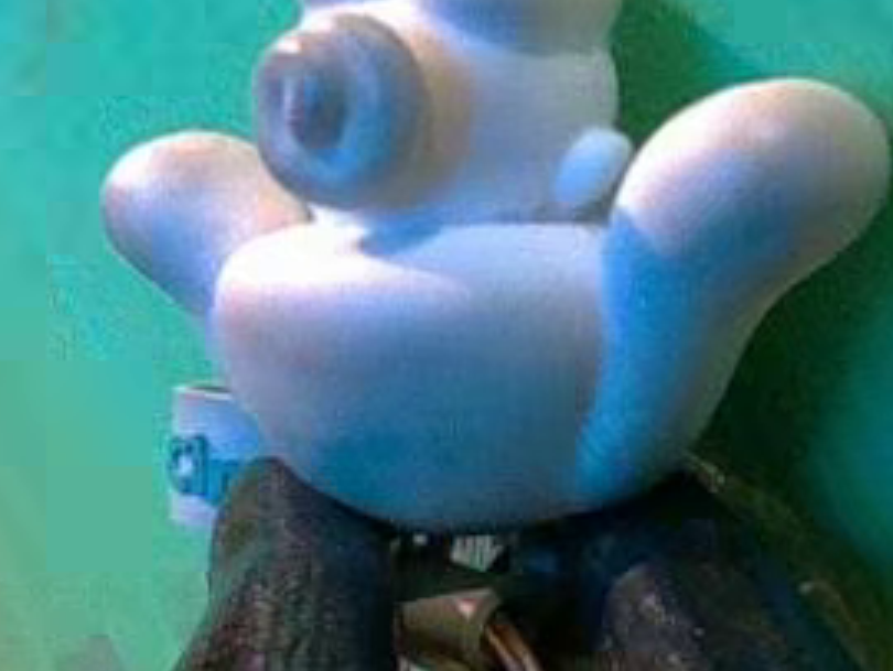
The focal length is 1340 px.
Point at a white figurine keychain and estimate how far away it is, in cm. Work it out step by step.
Pixel: (464, 299)
Endpoints: (267, 50), (717, 402)
Apparent span = √((717 − 267)² + (402 − 50)²) = 571 px
Actual span ≈ 3.5 cm
Distance from the camera = focal length × actual span ÷ apparent span = 1340 × 3.5 ÷ 571 = 8.2 cm
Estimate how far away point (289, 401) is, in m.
0.087
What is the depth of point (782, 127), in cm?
7.4
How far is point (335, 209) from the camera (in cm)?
8.4
